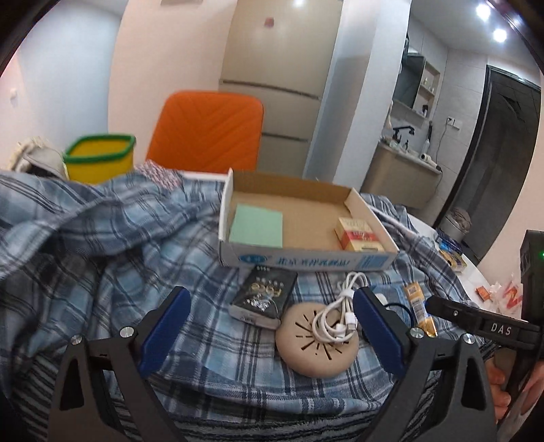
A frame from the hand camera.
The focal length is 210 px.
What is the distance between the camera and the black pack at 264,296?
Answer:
It's 182 millimetres away.
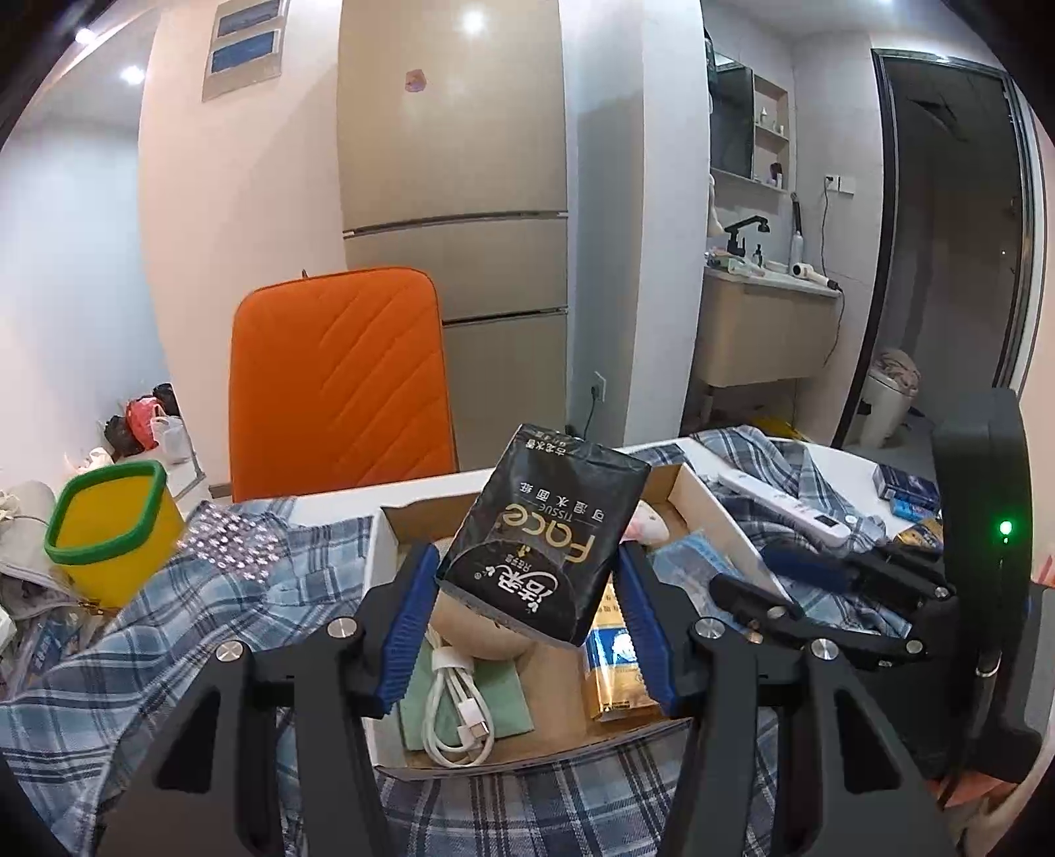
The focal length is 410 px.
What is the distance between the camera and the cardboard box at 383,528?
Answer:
It's 265 millimetres away.
